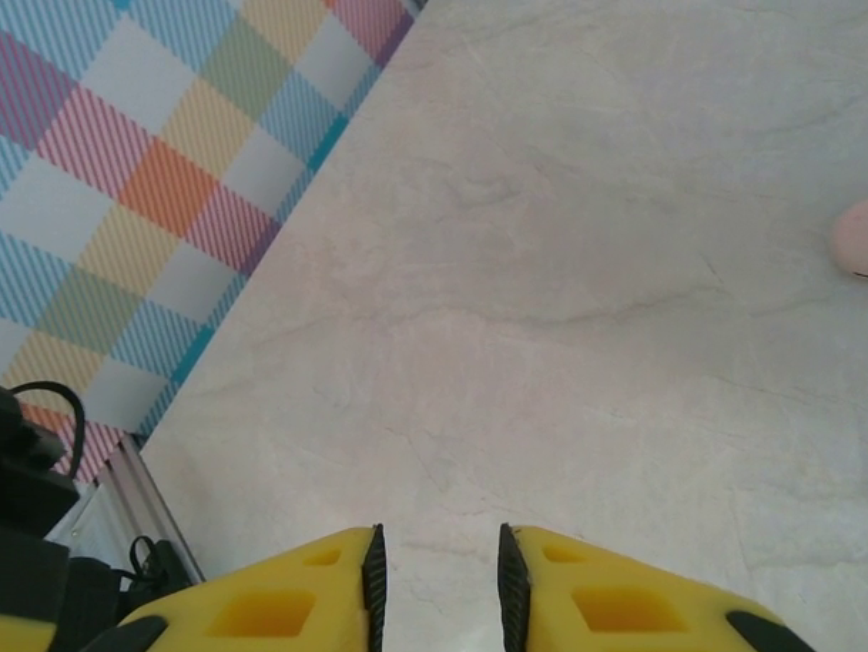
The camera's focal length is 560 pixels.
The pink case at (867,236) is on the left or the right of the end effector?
right
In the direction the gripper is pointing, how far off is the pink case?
0.235m
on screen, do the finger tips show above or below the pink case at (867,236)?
below
